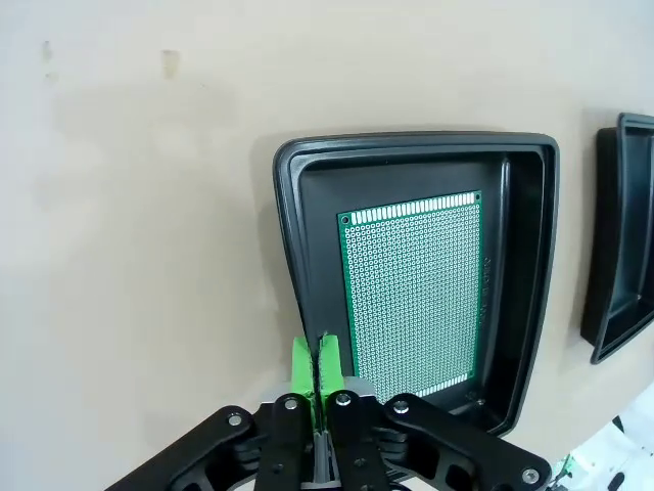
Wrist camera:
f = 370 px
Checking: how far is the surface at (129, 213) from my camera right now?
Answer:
Roughly 13.6 centimetres
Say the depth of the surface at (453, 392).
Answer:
Roughly 20.4 centimetres
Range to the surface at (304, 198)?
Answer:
Roughly 15.1 centimetres
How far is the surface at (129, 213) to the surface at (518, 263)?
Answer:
Roughly 19.0 centimetres
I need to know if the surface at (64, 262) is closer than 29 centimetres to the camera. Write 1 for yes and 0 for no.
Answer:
1
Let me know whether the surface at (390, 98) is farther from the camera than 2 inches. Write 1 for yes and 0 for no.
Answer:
1
